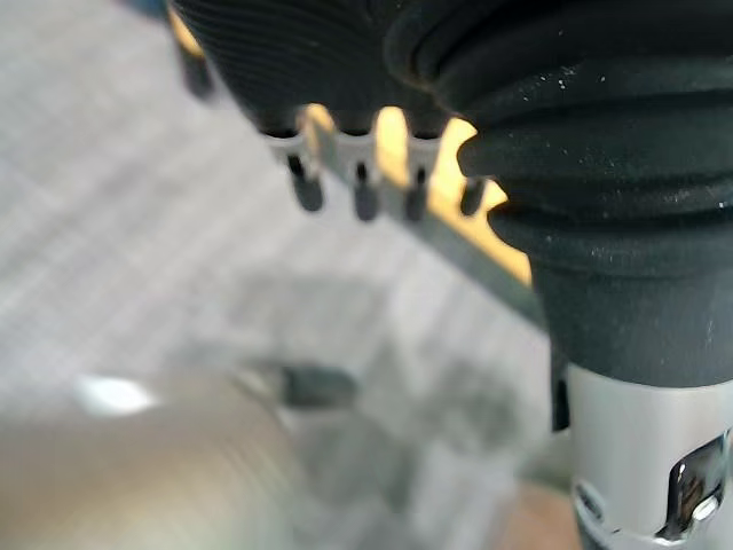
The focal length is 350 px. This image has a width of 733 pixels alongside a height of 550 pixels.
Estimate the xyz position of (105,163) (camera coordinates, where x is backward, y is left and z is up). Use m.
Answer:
(-0.502, 0.394, 0.178)

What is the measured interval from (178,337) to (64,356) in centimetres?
12.5

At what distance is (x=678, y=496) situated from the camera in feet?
0.241

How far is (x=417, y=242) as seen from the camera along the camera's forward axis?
0.608m

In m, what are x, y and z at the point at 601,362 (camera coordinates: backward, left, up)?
(-0.071, -0.046, -0.016)

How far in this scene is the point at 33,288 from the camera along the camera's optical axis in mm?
436

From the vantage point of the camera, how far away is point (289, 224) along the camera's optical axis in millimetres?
550

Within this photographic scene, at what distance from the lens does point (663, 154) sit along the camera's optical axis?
4.5 centimetres

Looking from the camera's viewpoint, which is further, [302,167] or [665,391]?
[302,167]

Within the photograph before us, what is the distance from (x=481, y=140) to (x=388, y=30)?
0.087 feet

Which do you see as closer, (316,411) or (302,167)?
(302,167)

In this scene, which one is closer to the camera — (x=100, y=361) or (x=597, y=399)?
(x=597, y=399)

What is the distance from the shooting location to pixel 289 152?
0.137m

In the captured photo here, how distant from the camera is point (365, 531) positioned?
467 mm

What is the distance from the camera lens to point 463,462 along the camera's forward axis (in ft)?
1.740

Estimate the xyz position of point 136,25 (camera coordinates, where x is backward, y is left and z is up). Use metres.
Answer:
(-0.575, 0.403, 0.437)

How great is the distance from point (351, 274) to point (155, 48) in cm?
49.8

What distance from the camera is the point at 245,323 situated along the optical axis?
49.1 centimetres

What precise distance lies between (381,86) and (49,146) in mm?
634

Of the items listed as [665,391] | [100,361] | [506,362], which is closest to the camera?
[665,391]

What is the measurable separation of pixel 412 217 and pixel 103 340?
0.463 metres

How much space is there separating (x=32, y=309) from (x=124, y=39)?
455mm

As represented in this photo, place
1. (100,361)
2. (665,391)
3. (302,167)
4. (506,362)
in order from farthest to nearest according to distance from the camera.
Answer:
1. (506,362)
2. (100,361)
3. (302,167)
4. (665,391)
